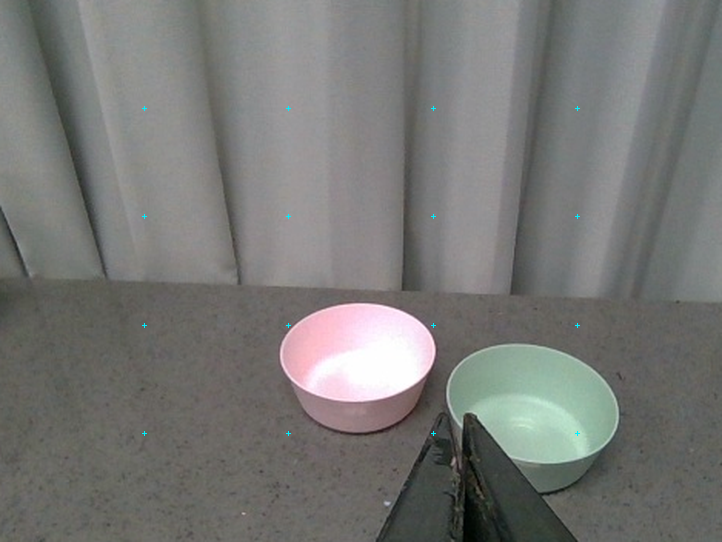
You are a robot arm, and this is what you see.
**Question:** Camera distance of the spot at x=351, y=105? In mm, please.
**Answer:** ~533 millimeters.

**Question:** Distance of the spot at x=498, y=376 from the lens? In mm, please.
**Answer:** ~473 millimeters.

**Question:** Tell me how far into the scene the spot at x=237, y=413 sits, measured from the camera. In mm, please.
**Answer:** ~483 millimeters.

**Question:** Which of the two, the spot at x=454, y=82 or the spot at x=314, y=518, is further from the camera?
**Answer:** The spot at x=454, y=82.

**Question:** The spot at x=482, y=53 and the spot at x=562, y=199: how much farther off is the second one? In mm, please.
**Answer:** ~92 millimeters.

